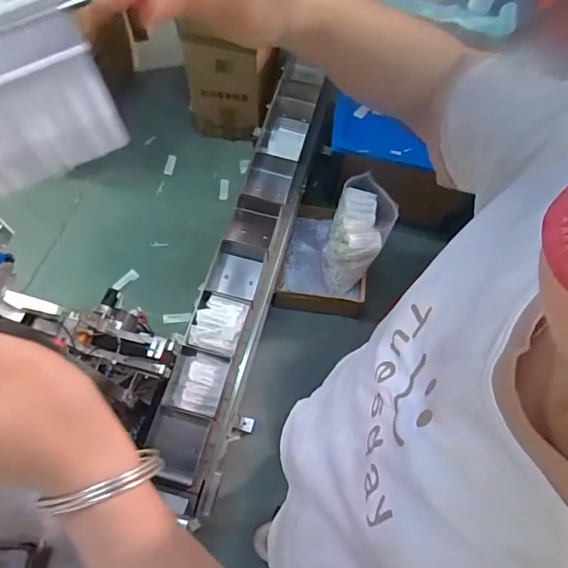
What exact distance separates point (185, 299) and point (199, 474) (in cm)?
71.7

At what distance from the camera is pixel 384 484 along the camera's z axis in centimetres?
26.8

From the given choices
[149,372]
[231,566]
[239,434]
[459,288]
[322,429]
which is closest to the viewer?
[459,288]

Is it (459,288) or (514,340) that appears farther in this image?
(459,288)

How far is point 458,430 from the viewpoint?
0.755 feet

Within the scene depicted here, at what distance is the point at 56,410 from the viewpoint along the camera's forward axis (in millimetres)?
192

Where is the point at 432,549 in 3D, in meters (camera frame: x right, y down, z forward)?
(0.072, 0.129, 0.215)

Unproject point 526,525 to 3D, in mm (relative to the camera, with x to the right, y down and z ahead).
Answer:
(98, 98, 179)

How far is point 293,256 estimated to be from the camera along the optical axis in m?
1.476

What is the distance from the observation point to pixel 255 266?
124.5 centimetres

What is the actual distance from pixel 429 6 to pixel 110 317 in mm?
1184

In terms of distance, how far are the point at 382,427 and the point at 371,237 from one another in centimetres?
99.6

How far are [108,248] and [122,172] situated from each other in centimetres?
26.3

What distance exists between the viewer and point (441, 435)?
0.242 meters

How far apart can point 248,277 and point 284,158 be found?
0.378 m

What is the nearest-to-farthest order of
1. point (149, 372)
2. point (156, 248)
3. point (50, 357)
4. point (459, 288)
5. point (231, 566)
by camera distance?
point (50, 357) → point (459, 288) → point (149, 372) → point (231, 566) → point (156, 248)

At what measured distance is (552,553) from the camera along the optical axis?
168 mm

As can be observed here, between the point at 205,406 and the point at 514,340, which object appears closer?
the point at 514,340

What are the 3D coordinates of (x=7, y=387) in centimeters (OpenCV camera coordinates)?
(-11.2, 4.2, 17.8)

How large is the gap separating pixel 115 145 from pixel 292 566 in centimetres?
41.7

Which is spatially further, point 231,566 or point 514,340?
point 231,566

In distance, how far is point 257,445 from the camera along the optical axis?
4.246 feet

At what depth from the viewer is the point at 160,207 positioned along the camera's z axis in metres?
1.551
